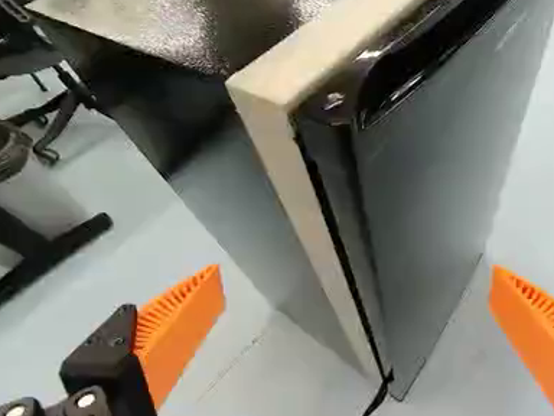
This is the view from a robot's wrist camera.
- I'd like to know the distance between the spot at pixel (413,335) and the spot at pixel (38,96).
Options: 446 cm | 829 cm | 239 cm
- 239 cm
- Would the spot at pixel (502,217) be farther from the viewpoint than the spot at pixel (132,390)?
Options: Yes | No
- Yes
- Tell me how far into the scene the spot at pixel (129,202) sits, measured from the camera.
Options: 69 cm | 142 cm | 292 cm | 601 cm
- 142 cm
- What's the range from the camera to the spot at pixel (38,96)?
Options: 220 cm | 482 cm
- 220 cm
